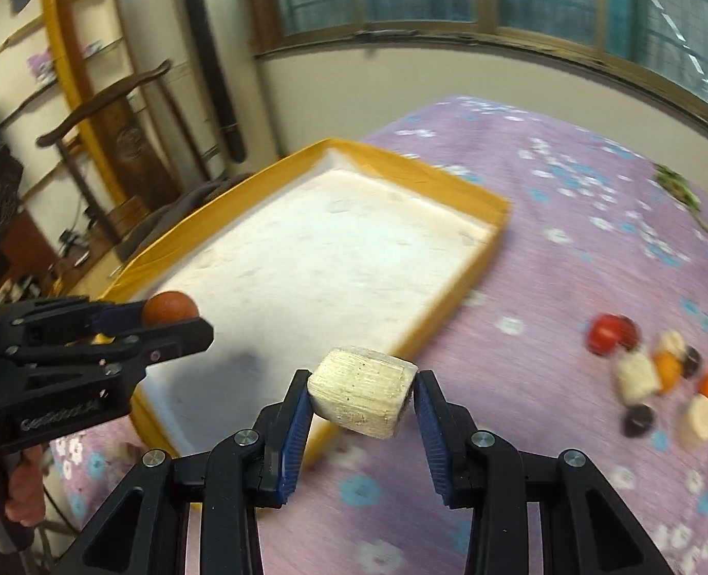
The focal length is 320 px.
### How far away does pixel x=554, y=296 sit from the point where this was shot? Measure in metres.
Around 0.218 m.

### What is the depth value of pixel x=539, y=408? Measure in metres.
Estimated at 0.165 m.

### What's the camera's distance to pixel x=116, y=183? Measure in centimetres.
I'd estimate 138.3 cm.

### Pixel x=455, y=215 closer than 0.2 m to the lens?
no

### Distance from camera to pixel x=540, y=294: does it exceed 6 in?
yes

